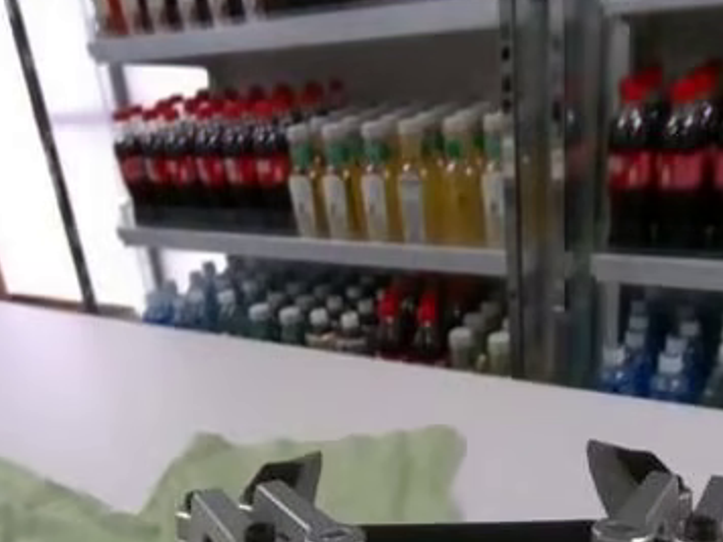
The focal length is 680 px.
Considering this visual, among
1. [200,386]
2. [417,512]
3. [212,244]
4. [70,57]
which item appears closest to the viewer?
[417,512]

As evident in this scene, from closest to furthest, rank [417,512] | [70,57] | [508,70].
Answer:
[417,512], [508,70], [70,57]

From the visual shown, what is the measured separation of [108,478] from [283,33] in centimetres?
85.5

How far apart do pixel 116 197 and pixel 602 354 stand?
1932 millimetres

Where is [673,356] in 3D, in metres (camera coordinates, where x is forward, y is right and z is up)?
(0.941, 0.460, -0.125)

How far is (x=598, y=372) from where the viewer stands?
3.420 feet

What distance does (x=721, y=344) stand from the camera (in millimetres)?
915

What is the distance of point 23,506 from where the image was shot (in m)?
0.423

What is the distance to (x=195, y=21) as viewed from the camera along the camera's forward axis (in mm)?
1281

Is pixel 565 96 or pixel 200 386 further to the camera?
pixel 565 96

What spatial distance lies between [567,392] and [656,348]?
2.207 ft

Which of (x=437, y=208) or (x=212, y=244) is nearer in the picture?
(x=437, y=208)

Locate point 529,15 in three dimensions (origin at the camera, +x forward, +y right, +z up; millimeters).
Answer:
(817, 204, 309)

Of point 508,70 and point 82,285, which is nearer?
point 508,70

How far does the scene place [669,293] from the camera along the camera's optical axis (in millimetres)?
1091

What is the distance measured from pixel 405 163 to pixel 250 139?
1.036ft

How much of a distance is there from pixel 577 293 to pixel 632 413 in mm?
564

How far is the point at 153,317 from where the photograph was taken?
59.04 inches

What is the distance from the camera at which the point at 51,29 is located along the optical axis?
2367mm

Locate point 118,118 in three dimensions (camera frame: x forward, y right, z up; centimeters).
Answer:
(142.5, -47.6, 29.9)

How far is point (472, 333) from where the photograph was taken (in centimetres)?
110.9

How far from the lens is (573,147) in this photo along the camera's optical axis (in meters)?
0.914

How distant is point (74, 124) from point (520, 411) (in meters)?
2.373
